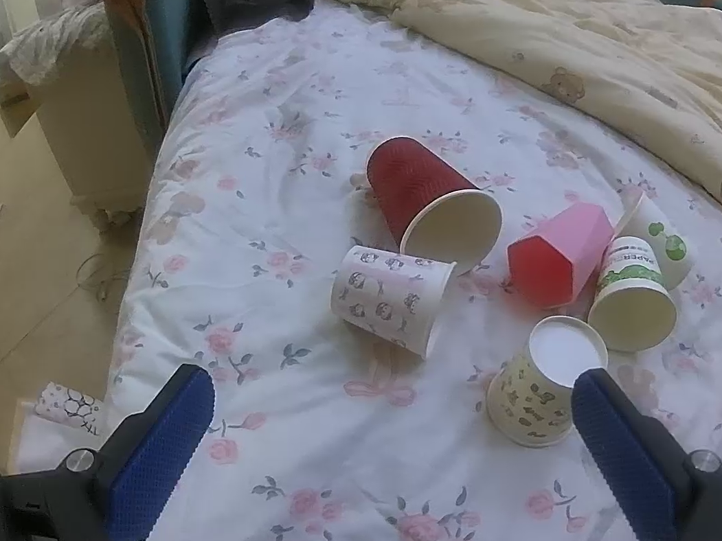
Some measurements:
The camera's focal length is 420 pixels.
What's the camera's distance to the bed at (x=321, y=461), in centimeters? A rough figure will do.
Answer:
23 cm
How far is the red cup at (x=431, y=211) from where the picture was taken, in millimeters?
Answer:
293 mm
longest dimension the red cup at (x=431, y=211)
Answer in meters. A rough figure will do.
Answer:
0.13 m
